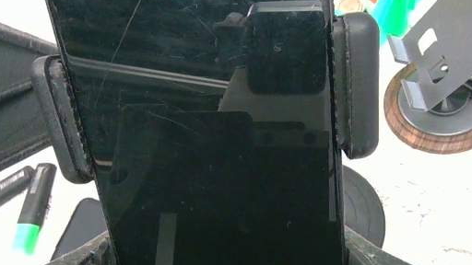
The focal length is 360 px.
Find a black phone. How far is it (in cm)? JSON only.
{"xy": [215, 154], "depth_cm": 9.7}
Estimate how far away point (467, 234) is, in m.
0.27
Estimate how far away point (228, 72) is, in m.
0.09
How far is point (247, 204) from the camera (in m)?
0.10
